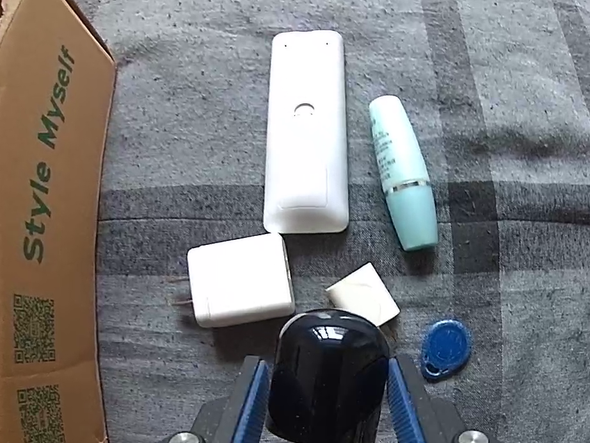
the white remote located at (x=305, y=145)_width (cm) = 4
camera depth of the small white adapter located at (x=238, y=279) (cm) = 19
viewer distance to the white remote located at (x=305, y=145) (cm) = 21
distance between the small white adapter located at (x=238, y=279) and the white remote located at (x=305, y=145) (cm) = 8
